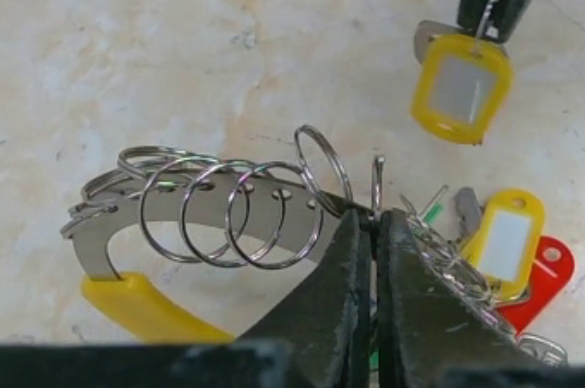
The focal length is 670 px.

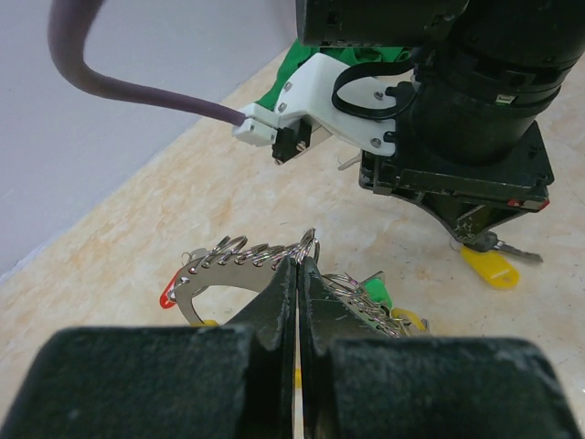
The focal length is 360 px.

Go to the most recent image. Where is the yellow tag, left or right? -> right
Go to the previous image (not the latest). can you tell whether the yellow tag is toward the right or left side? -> right
